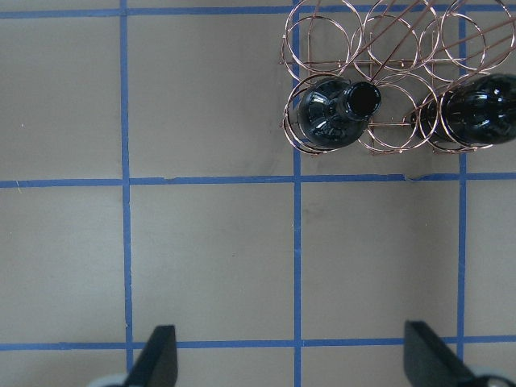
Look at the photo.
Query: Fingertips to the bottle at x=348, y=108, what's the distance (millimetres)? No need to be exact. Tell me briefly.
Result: roughly 179 mm
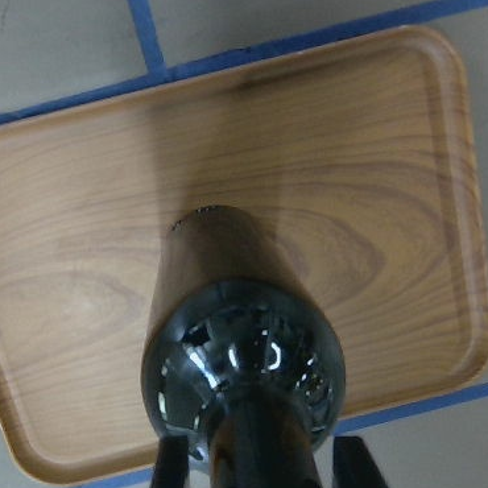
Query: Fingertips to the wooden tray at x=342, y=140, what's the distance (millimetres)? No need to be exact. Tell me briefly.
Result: roughly 234 mm
